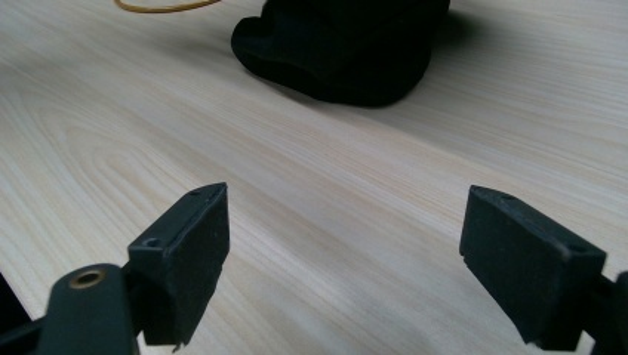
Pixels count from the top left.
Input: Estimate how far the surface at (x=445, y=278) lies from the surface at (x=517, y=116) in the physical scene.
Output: 5.1 in
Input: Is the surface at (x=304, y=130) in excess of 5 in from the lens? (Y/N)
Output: Y
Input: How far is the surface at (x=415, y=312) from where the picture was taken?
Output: 5.0 in
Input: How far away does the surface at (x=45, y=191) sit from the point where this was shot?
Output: 7.3 in
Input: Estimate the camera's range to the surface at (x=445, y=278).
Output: 5.3 in
